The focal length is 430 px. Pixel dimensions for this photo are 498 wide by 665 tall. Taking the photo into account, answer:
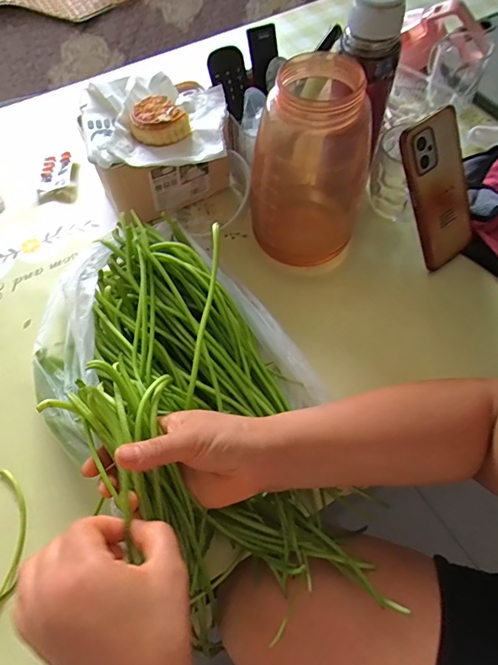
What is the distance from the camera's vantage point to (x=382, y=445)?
0.337 meters

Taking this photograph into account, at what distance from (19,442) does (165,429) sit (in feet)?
0.583

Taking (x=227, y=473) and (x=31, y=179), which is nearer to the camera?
(x=227, y=473)

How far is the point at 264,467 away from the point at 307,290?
24.2cm

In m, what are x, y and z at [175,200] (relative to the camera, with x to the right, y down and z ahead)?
(-0.095, -0.170, 0.550)

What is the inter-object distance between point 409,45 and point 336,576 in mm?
755

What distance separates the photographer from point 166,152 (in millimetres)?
484

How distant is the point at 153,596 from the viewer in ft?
0.795

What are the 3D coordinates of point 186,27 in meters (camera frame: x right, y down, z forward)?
(-0.168, -0.820, 1.153)

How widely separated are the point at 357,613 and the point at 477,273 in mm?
389

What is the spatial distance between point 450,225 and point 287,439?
1.085ft

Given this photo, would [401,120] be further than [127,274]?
Yes

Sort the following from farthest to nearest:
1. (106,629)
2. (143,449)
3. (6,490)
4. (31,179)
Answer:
(31,179)
(6,490)
(143,449)
(106,629)

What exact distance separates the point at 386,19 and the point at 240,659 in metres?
0.576

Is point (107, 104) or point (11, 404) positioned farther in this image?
point (107, 104)

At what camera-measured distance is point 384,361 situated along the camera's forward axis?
49.4cm

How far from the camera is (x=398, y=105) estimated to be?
63.8cm

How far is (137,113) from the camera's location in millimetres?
484

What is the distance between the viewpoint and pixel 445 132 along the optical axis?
44.9 centimetres

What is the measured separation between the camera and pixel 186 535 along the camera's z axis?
1.090ft

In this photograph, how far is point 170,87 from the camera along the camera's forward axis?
1.741 ft

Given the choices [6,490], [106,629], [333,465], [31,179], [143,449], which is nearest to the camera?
[106,629]

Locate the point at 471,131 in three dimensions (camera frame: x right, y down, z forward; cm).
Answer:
(30.7, -27.8, 59.9)
